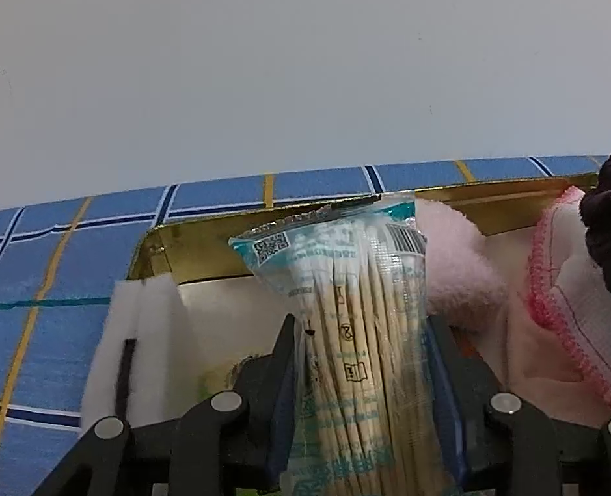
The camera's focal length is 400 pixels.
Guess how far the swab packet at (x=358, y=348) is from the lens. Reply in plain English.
11.6 centimeters from the camera.
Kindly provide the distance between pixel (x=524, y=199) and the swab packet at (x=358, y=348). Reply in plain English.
Around 17.6 centimeters.
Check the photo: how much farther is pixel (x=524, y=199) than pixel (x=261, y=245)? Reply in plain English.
9.5 centimeters behind.
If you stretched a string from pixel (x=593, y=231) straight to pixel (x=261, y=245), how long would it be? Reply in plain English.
Just about 12.6 centimeters.
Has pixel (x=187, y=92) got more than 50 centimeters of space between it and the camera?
No.
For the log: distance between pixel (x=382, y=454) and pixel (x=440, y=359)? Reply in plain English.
About 3.2 centimeters.
